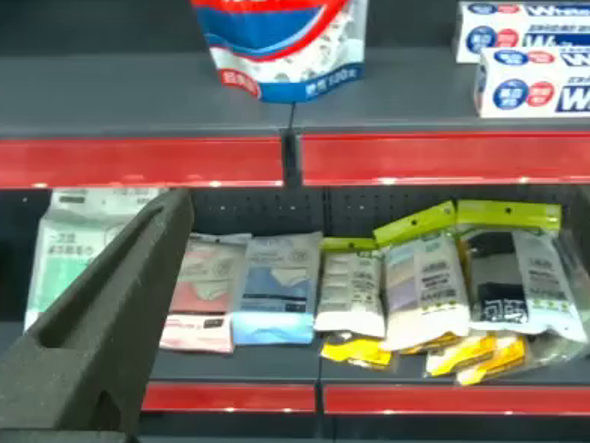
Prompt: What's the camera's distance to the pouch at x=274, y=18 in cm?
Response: 38.3 centimeters

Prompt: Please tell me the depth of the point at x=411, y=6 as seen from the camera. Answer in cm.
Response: 57.4 centimeters

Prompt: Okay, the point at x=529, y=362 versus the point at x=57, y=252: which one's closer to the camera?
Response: the point at x=529, y=362

